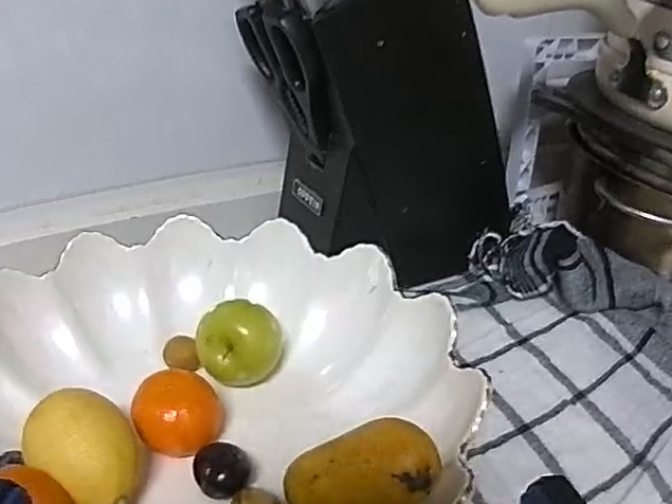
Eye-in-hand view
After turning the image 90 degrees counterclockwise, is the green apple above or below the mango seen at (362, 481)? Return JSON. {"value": "below"}
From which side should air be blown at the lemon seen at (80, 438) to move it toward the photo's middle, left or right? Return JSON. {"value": "left"}
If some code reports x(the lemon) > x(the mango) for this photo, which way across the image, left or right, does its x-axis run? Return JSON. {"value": "left"}
